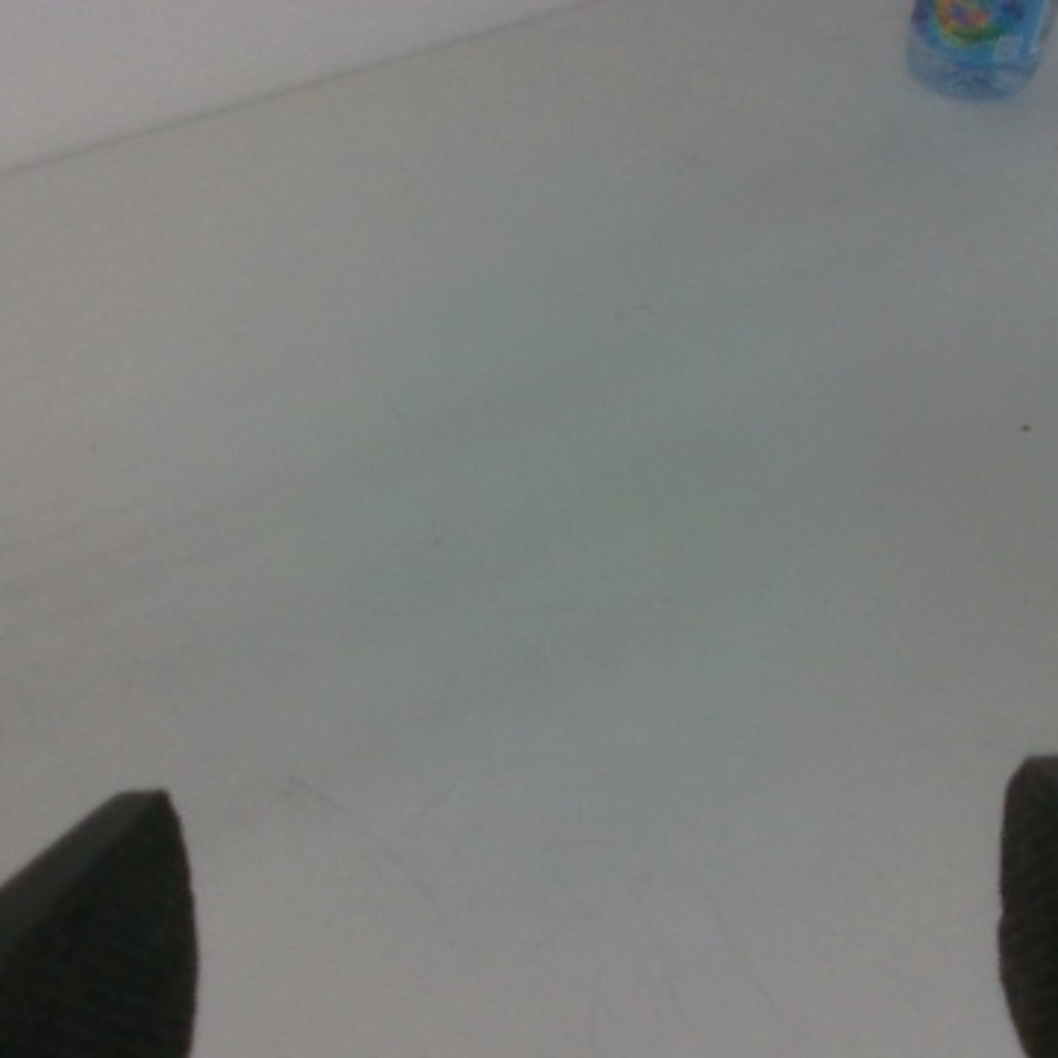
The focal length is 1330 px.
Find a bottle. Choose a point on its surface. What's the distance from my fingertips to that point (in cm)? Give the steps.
Where the fingertips would meet: pixel (613, 874), depth ≈ 11.9 cm
Bottle: pixel (974, 42), depth ≈ 61.9 cm
Ahead = object depth − fingertip depth = 61.9 − 11.9 = 50.0 cm
Right of the fingertips ≈ 18.4 cm
Down from the fingertips ≈ -25.6 cm
Straight-line distance = √(ahead² + right² + down²) = √(50.0² + 18.4² + (-25.6)²) = 59.1 cm
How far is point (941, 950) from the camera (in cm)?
36.7
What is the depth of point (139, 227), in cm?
58.8
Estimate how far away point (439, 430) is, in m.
0.504
